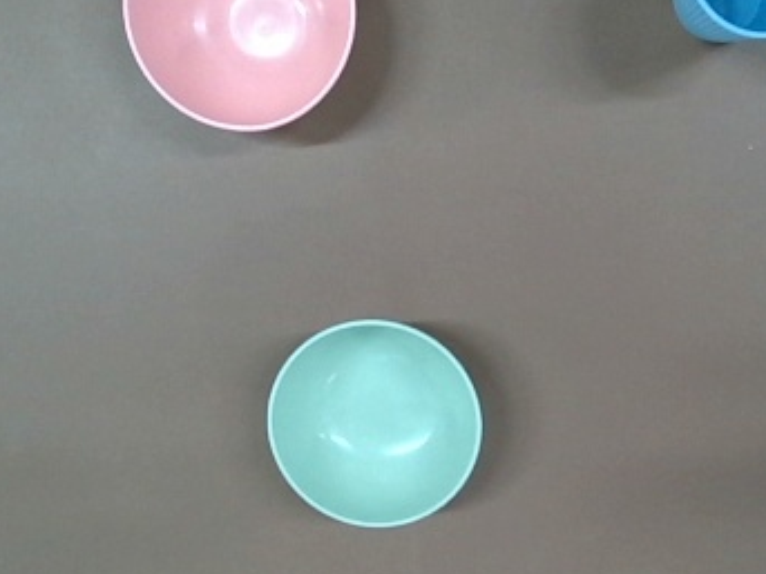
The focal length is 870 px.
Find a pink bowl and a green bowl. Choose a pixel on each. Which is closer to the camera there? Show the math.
Pink bowl: pixel (237, 3), depth ≈ 53.3 cm
Green bowl: pixel (376, 421), depth ≈ 59.8 cm
Compare the depths: 53.3 < 59.8
Closer to the camera: pink bowl
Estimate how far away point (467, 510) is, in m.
0.614
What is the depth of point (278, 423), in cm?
56.0
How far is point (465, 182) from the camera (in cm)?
56.6
